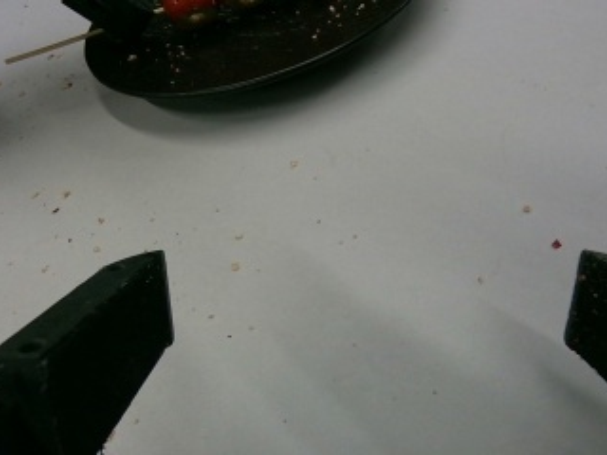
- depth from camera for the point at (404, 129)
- 6.7 inches
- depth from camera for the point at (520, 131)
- 6.0 inches
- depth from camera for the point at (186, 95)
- 7.4 inches
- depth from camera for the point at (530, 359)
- 4.2 inches
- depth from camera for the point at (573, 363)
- 4.1 inches
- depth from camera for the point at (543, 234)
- 5.0 inches
